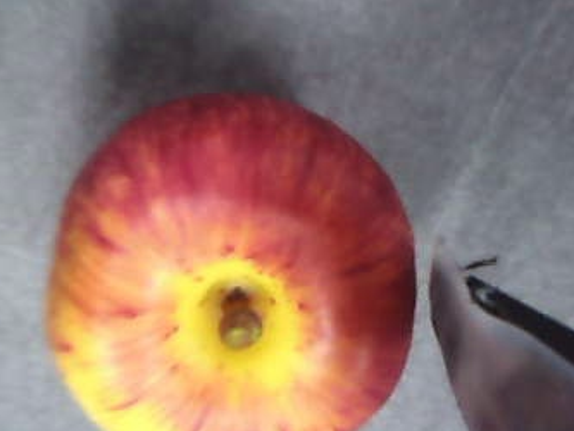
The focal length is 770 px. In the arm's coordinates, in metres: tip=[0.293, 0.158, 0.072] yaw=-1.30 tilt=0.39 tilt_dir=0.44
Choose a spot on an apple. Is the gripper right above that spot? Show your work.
Apple: pixel (237, 281)
Spot straight below the gripper: (178, 282)
Gap right in the picture ≈ 0.010 m
Gap up in the picture ≈ 0.001 m
Picture right, in the arm's axes = (cos(yaw), sin(yaw)) = (cos(-1.30), sin(-1.30)) = (0.267, -0.964)
Picture up, in the arm's axes = (-sin(yaw), cos(yaw)) = (0.964, 0.267)
Move = gap right × picture right + gap up × picture up = 0.010 × (0.267, -0.964) + 0.001 × (0.964, 0.267) = (0.004, -0.009) m
Target = tip + move = (0.293, 0.158) + (0.004, -0.009) = (0.297, 0.149) m
Length of the move = √(0.004² + (-0.009)²) = 0.010 m
Lined up (within 0.02 m)? 0.010 < 0.02, so yes
